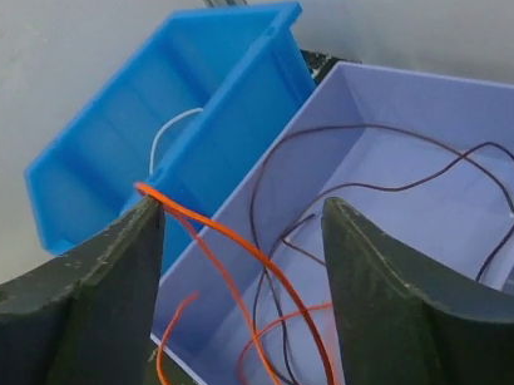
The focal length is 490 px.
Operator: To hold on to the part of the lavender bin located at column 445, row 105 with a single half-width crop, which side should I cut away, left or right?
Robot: Left
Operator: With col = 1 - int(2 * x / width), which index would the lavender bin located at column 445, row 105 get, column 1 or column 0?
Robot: Column 0
